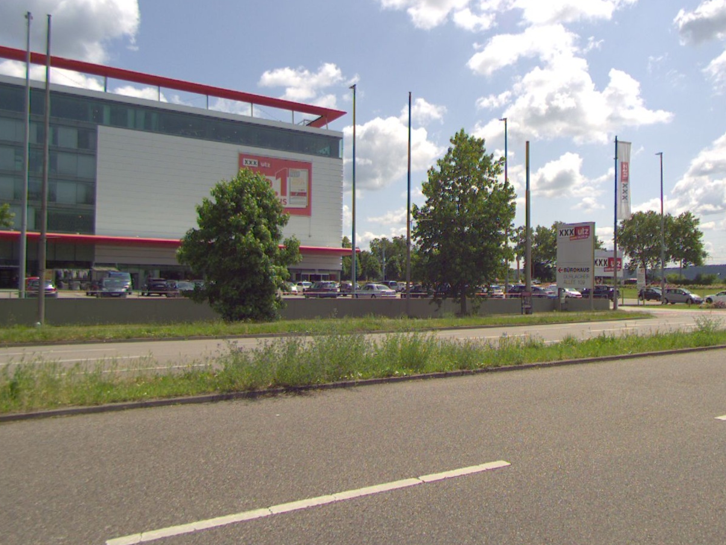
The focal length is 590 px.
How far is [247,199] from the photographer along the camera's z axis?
25871mm

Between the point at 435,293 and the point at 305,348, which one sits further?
the point at 435,293

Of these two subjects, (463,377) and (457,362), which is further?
(457,362)

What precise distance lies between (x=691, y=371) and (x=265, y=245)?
67.4 feet

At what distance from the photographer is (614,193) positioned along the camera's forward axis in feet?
128

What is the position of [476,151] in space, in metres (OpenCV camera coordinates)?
(6.43, -6.56, 32.90)

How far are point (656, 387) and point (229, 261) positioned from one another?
20.9 m

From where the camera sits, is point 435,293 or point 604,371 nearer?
point 604,371

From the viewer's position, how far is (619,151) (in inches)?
1542

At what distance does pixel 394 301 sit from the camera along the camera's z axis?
1500 inches

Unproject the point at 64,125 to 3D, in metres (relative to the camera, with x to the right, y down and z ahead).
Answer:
(-37.31, -17.80, 77.02)

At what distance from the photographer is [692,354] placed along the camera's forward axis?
1073 centimetres

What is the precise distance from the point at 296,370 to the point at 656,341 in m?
7.94

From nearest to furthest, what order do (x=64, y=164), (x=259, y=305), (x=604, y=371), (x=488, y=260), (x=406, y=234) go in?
(x=604, y=371)
(x=259, y=305)
(x=406, y=234)
(x=488, y=260)
(x=64, y=164)

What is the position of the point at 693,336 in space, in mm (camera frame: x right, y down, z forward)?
(7074, 1308, 12255)

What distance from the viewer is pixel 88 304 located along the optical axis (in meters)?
29.5

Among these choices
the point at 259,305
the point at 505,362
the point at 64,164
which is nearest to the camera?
the point at 505,362

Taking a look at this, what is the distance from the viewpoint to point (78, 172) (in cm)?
7749

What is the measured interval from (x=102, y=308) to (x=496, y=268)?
1995 cm

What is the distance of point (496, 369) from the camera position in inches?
356

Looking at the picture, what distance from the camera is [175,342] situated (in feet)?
55.5

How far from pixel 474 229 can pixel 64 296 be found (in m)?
20.5

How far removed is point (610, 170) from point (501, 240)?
409 inches
